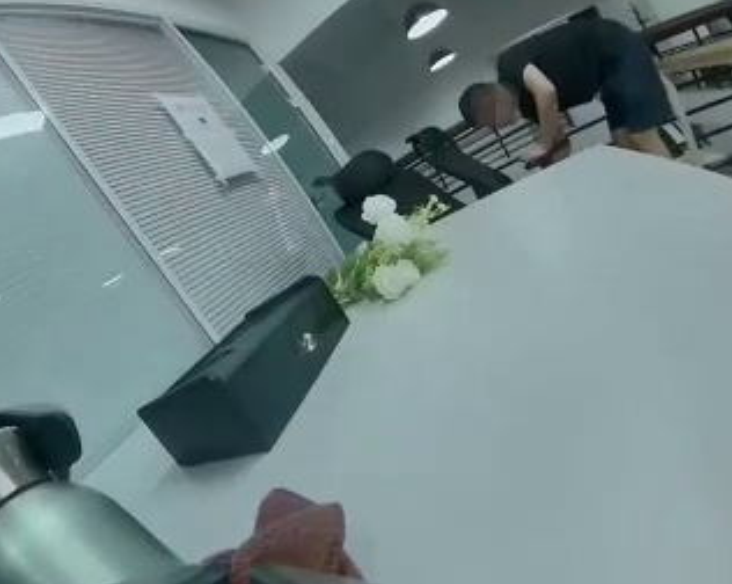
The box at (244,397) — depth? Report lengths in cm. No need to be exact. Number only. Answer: 26
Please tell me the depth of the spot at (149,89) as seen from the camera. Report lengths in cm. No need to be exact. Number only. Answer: 131
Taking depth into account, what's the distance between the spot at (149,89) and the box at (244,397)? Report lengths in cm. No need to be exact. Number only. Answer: 164
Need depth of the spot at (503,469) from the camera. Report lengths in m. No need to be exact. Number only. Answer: 0.15
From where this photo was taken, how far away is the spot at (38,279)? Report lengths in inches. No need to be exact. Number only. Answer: 24
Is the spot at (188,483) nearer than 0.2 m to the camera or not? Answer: no
